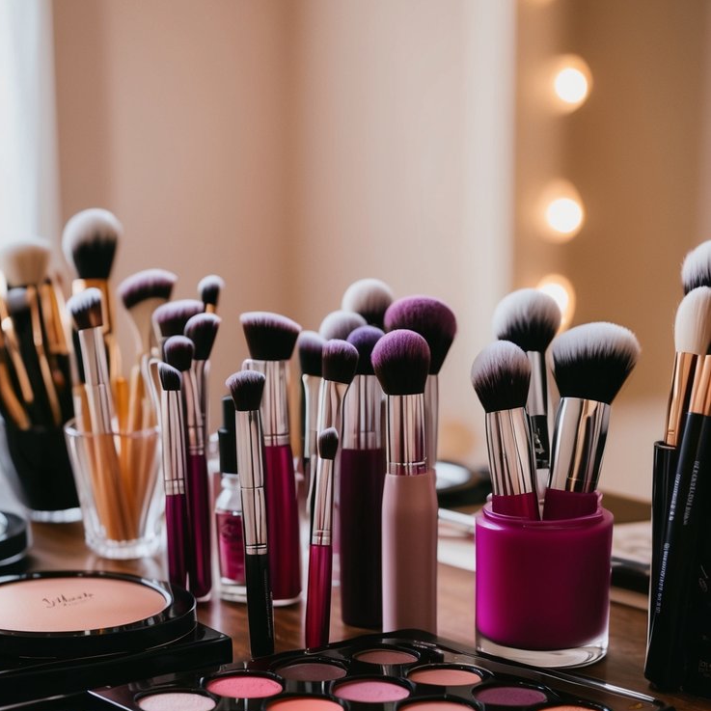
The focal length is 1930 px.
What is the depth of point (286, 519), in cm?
71.7
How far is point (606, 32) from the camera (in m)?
0.751
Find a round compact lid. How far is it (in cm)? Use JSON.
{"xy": [67, 613], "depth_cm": 68.3}
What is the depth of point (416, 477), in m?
0.647
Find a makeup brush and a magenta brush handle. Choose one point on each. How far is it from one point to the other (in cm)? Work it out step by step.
Makeup brush: pixel (407, 485), depth: about 64.6 cm
Magenta brush handle: pixel (361, 535), depth: about 69.6 cm
Difference in the image plane: about 2.5 cm
Depth difference = 69.6 - 64.6 = 5.0 cm
Straight-line distance = sqrt(difference in the image plane^2 + depth difference^2) = sqrt(2.5^2 + 5.0^2) = 5.6 cm
